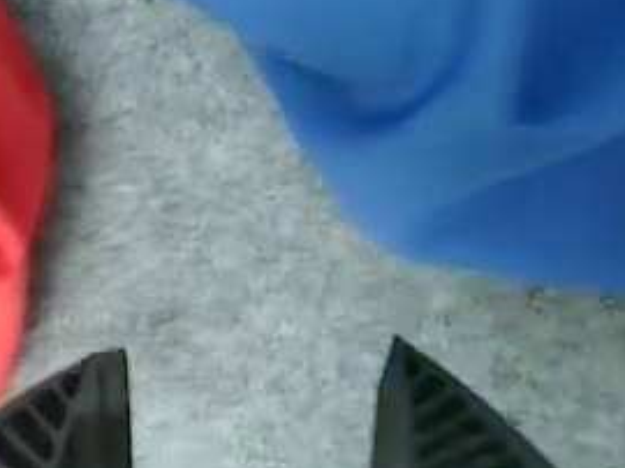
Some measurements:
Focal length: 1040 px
What's the range from the camera to the spot at pixel (61, 323) in mm?
Answer: 257 millimetres
If you measured straight from the spot at pixel (56, 40) to the spot at pixel (559, 348) with a ruler, what would you get in mm?
Answer: 144 millimetres
What is the depth value of the spot at pixel (559, 348) in mm?
Answer: 265 millimetres
What's the camera depth reading for the spot at pixel (165, 15) in mm?
Answer: 250 millimetres
